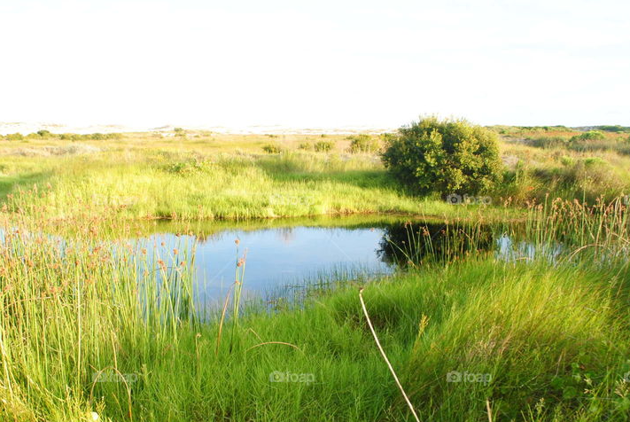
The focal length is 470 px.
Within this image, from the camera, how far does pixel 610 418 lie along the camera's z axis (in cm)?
228

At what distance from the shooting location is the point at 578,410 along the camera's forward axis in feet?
7.78

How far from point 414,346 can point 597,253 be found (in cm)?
308

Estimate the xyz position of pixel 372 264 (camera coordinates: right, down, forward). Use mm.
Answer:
(842, 802, 7110)

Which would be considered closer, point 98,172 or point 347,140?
point 98,172

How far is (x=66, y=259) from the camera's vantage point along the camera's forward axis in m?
3.30

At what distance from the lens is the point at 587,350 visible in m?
2.91

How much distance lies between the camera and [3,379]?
7.35ft

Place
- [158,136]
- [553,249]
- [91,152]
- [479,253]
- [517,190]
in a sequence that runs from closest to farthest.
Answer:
[553,249] → [479,253] → [517,190] → [91,152] → [158,136]

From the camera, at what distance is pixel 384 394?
2547 millimetres

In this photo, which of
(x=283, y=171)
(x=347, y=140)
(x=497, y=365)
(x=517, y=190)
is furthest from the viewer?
(x=347, y=140)

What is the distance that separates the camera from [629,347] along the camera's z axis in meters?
2.83

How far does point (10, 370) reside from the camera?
2110 millimetres

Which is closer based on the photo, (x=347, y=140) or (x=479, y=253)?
(x=479, y=253)

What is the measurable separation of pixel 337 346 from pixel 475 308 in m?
0.98

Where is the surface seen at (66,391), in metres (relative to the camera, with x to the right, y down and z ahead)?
(-1.16, 0.84, 2.08)

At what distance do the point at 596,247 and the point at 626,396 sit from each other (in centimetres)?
296

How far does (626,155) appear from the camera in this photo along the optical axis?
1820 cm

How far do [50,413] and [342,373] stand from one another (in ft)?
4.92

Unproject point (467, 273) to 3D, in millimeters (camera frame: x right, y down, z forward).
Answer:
(1509, 627, 4850)

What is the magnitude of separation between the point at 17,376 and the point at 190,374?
86cm

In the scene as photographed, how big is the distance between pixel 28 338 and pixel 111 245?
3.00 feet

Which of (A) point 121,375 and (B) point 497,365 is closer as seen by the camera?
(A) point 121,375
